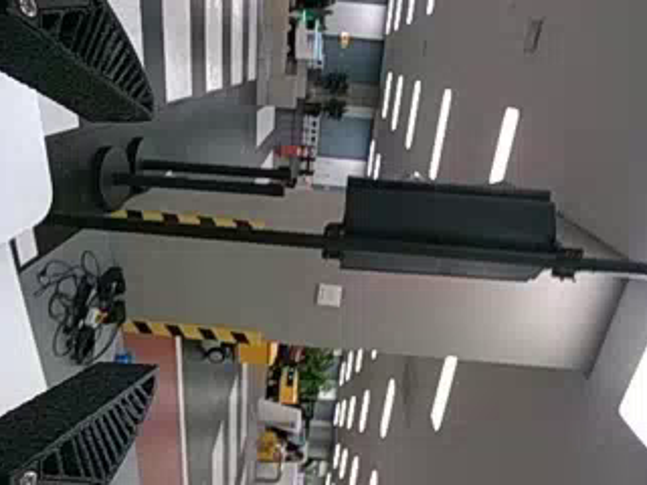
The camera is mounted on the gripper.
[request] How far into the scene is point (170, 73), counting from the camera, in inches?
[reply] roughly 112.6 inches
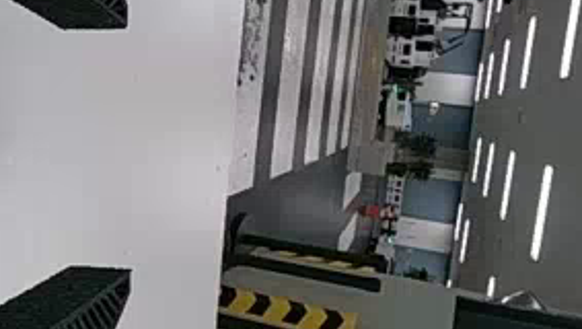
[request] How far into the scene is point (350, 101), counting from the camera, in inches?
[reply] roughly 237.7 inches
